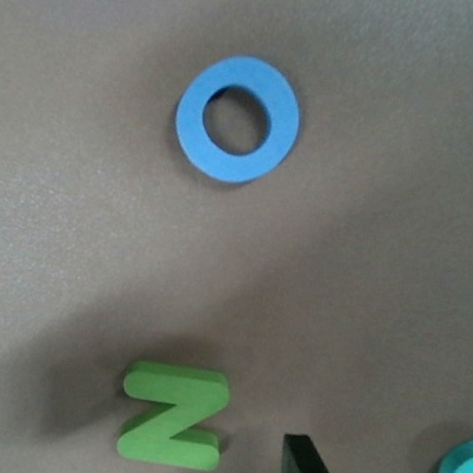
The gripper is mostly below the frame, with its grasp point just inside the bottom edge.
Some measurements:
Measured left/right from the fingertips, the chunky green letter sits 16 mm to the right.
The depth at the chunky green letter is 160 mm.
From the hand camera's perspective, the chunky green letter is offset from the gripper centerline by 23 mm up.
